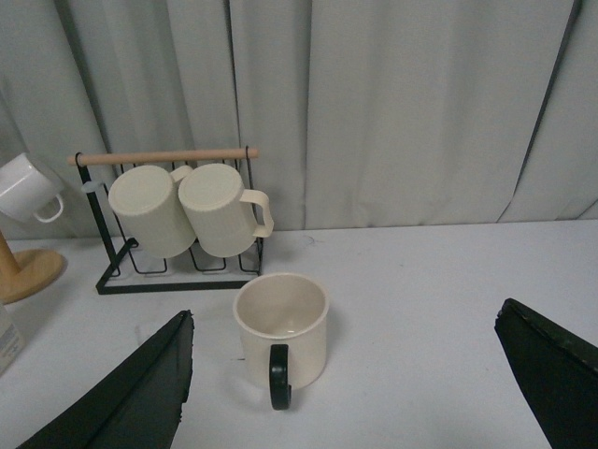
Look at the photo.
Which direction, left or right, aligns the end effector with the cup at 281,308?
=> left
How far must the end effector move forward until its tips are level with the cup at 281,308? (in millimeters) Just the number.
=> 244
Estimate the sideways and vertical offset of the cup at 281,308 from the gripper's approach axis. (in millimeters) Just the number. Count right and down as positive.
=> [-29, 218]
